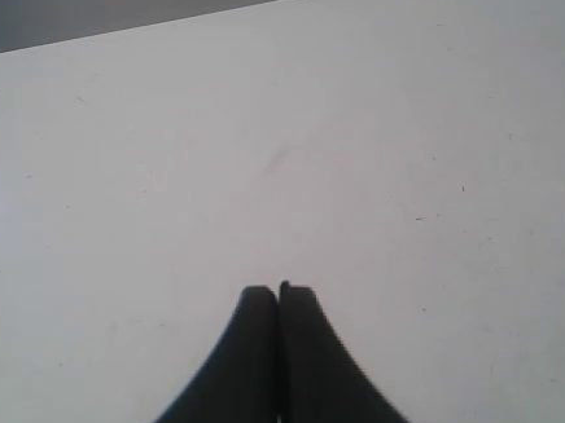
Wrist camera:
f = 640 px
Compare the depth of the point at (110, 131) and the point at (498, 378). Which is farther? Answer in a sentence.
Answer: The point at (110, 131) lies farther out.
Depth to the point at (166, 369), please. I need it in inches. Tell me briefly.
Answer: Looks like 12.3 in.
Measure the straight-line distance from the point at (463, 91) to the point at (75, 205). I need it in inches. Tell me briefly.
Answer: Straight line: 11.8 in.
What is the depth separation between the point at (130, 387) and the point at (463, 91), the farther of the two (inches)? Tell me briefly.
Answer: 7.3 in behind.
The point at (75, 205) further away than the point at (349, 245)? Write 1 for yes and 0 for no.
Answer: 1
